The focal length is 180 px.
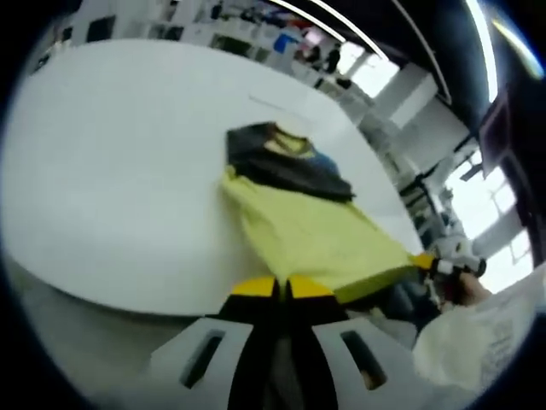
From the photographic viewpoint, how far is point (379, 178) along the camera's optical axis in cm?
70.0

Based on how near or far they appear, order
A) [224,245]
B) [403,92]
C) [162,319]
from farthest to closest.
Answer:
1. [403,92]
2. [224,245]
3. [162,319]

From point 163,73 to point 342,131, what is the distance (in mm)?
789

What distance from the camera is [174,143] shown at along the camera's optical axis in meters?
0.282

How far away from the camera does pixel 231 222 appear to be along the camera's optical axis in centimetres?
26.1

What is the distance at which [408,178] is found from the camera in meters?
1.869

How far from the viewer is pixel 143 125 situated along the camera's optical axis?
0.261 meters

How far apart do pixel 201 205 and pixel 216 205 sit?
0.075 ft

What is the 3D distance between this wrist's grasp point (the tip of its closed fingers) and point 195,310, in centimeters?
13.2

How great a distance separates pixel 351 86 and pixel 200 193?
3.090 m

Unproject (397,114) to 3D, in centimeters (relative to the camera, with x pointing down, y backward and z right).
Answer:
(-203.1, -331.8, 278.8)

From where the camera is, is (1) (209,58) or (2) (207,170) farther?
(1) (209,58)

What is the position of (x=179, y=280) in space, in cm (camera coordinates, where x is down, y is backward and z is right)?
(9.6, -17.8, -12.1)

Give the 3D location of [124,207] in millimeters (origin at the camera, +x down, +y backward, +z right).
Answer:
(11, -180, -214)

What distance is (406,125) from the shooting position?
4.040 m

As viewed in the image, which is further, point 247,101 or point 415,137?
point 415,137

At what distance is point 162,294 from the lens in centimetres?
15.7

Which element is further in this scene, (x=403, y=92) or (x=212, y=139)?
(x=403, y=92)

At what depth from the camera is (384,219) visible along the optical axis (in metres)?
0.527

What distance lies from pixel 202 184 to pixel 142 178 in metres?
0.101

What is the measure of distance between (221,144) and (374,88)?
21.394ft

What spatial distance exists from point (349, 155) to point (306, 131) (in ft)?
0.670

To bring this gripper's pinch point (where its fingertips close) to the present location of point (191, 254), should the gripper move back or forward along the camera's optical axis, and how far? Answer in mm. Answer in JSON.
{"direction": "forward", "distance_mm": 81}

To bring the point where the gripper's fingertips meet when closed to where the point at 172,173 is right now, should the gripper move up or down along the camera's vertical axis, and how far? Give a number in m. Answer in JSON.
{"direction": "up", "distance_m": 0.092}

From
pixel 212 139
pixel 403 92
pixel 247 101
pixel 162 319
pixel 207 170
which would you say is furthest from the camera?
pixel 403 92

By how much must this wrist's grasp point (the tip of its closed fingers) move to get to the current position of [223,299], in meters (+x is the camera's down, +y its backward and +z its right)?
(0.073, -0.070, -0.067)

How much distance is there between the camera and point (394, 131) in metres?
3.086
